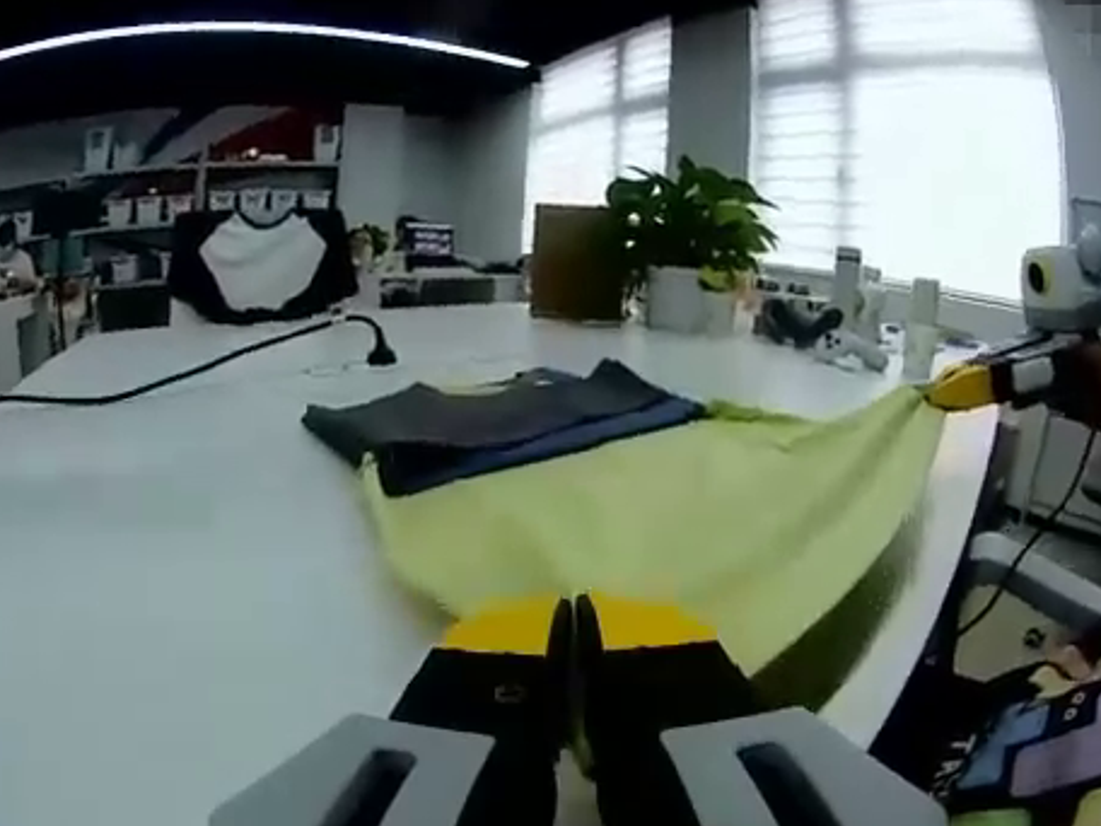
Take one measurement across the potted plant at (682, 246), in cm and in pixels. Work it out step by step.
Physical span ≈ 31.8 cm
Edge pixels: (620, 262), (766, 226)
Span in pixels = √((766 - 620)² + (262 - 226)²) = 150 px
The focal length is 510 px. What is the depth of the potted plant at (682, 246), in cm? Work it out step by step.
Distance from the camera = focal length · physical span / span in pixels = 510 · 31.8 / 150 = 108.1 cm
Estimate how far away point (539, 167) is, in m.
4.27
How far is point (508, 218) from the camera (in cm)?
467.5
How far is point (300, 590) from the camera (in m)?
0.18
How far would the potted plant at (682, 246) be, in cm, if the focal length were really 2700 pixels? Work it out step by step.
Distance from the camera = focal length · physical span / span in pixels = 2700 · 31.8 / 150 = 572.4 cm
